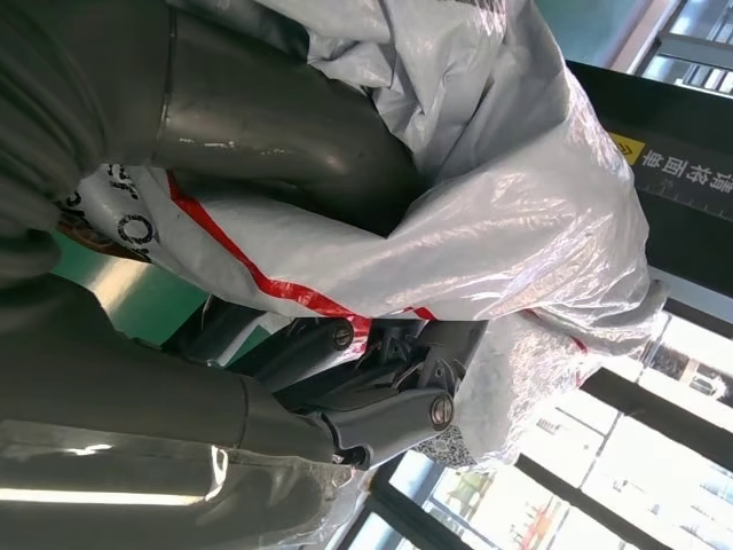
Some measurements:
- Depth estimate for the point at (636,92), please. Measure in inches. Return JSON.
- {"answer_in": 14.1}
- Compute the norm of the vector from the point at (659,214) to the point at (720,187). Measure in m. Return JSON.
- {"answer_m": 0.043}
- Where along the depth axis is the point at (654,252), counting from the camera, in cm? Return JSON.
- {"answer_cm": 30.6}
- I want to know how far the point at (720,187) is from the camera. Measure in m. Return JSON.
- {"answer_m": 0.307}
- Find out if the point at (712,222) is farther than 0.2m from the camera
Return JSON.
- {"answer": true}
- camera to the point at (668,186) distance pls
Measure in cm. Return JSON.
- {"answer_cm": 32.0}
